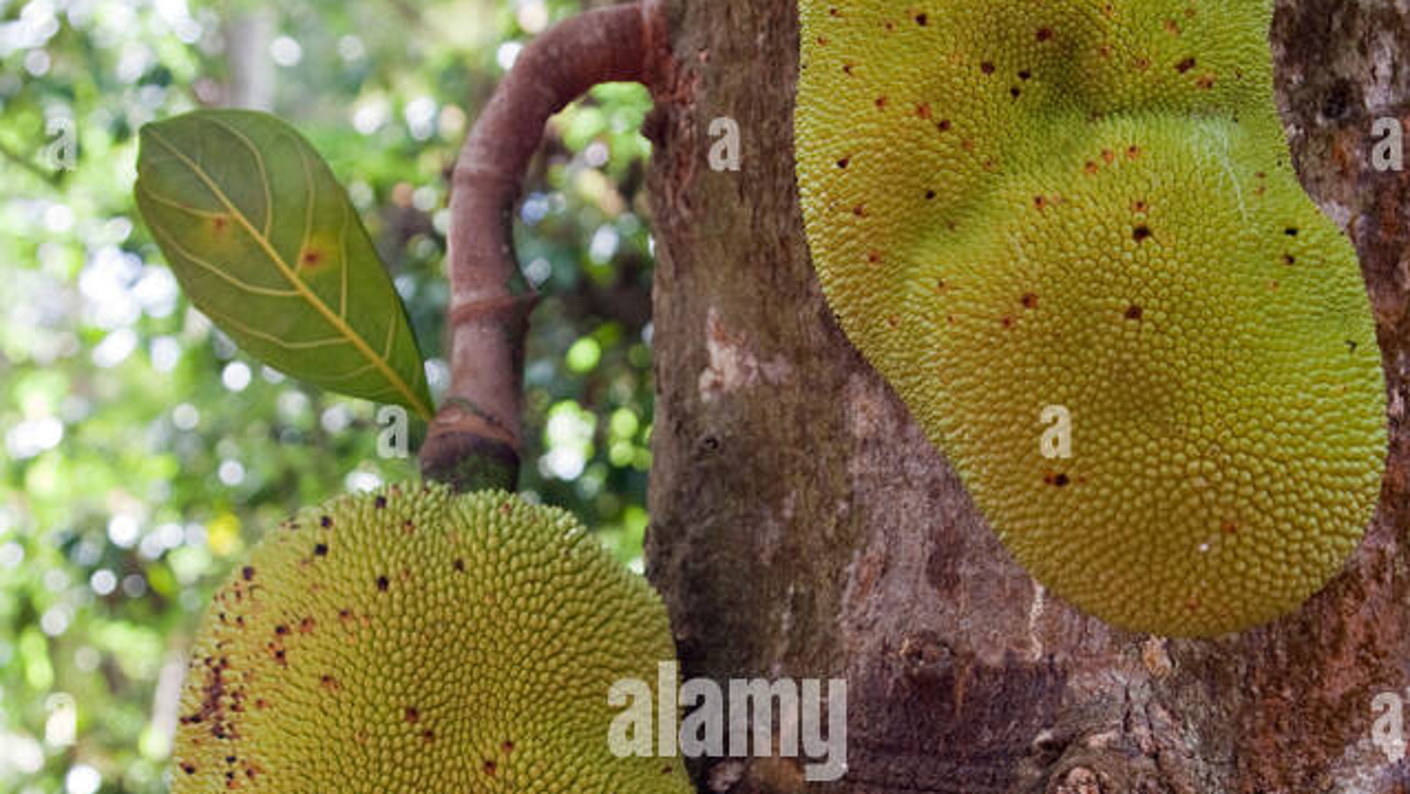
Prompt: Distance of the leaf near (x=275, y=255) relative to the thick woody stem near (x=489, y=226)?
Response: Approx. 86 mm.

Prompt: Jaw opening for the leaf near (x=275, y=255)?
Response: Approx. 63 mm.

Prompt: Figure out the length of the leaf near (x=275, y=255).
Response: Approx. 137 mm.

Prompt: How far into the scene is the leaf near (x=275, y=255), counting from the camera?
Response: Approx. 1135 mm.

